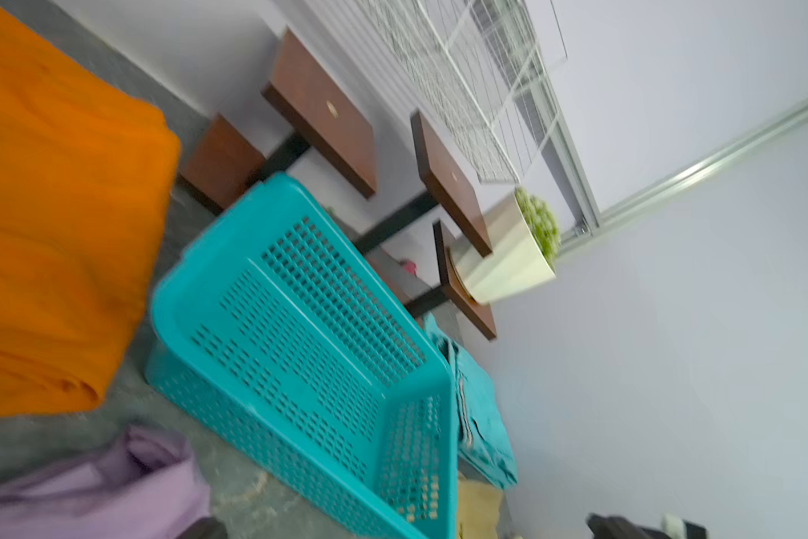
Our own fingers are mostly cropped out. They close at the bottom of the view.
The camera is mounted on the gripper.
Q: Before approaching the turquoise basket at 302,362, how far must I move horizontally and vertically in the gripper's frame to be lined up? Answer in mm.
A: left: 124mm / down: 177mm
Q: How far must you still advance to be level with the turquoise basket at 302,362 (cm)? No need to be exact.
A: 35cm
